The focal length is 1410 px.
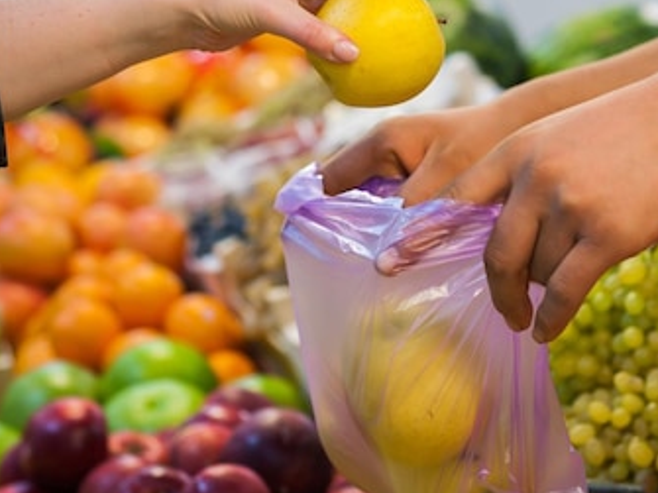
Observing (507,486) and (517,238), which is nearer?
(517,238)

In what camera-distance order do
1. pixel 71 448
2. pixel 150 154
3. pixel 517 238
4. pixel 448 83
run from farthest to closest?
1. pixel 150 154
2. pixel 448 83
3. pixel 71 448
4. pixel 517 238

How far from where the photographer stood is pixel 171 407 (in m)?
2.12

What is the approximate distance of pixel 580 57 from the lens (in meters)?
3.33

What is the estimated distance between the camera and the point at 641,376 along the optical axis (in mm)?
1415

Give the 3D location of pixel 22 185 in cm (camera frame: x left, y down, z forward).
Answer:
(73, -15, 343)

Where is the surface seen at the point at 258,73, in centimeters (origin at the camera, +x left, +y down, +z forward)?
(20, -49, 398)

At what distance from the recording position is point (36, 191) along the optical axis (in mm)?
3157

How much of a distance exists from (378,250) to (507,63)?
101 inches

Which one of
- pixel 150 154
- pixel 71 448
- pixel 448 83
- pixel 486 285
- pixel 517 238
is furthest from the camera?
pixel 150 154

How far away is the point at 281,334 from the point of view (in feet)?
7.68

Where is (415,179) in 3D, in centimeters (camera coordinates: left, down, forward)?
(-8, -6, 129)

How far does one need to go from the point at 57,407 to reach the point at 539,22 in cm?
469

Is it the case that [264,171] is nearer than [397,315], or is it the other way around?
[397,315]

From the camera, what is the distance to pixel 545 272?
93 centimetres

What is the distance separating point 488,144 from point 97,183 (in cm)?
212

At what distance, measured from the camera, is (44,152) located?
3.73 metres

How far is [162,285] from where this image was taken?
8.74 feet

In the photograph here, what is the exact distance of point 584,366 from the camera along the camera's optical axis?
1.45 m

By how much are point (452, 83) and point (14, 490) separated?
4.78 ft

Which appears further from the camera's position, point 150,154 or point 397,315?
point 150,154

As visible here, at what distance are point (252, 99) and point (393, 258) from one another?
284 cm

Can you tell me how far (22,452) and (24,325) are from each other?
3.42 feet
